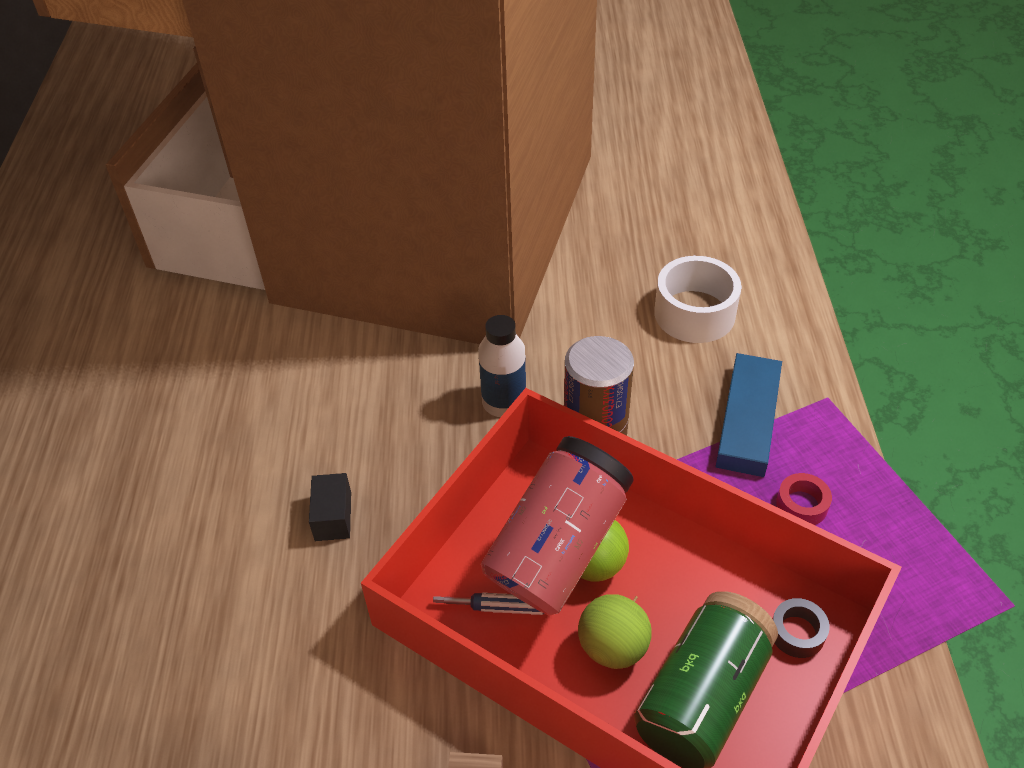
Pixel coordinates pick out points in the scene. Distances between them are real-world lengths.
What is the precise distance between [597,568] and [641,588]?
2.37 inches

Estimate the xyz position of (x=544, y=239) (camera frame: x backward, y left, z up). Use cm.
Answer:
(-118.4, -3.8, 16.8)

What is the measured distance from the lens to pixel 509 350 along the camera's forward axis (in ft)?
3.337

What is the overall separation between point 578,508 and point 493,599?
0.454ft

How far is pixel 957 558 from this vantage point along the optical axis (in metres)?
0.954

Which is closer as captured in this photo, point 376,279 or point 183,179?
point 376,279

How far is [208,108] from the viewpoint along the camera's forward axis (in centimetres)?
126.9

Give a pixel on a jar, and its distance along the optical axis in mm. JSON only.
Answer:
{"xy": [707, 680], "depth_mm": 802}

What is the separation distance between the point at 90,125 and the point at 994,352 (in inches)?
66.35

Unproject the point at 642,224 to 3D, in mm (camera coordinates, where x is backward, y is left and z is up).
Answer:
(-1283, -165, 201)

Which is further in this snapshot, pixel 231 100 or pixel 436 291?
pixel 436 291

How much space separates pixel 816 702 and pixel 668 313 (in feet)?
1.477

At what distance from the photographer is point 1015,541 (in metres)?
1.731

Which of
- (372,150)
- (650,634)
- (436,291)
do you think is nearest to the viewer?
(650,634)

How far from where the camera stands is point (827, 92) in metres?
2.624

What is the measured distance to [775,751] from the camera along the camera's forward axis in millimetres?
836

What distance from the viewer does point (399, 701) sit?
877mm

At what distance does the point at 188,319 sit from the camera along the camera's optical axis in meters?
1.192
